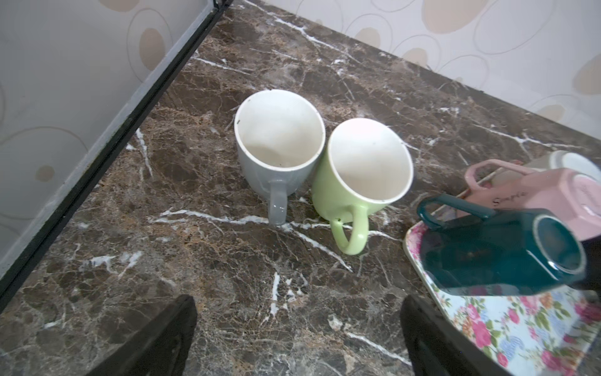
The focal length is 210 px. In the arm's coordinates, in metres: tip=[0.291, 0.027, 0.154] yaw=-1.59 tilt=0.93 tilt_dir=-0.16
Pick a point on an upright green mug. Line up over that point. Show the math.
Upright green mug: at (363, 169)
Going straight down, the gripper lands at: (271, 302)
Gap right in the picture ≈ 0.096 m
Gap up in the picture ≈ 0.127 m
Picture right, in the arm's axes = (cos(yaw), sin(yaw)) = (cos(-1.59), sin(-1.59)) = (-0.019, -1.000)
Picture up, in the arm's axes = (-sin(yaw), cos(yaw)) = (1.000, -0.019)
Move = gap right * picture right + gap up * picture up = 0.096 * (-0.019, -1.000) + 0.127 * (1.000, -0.019) = (0.125, -0.098) m
New position = tip + move = (0.291, 0.027) + (0.125, -0.098) = (0.416, -0.071) m
Distance to move = sqrt(0.125^2 + (-0.098)^2) = 0.159 m
Already lined up (within 0.02 m)? 0.159 >= 0.02, so no
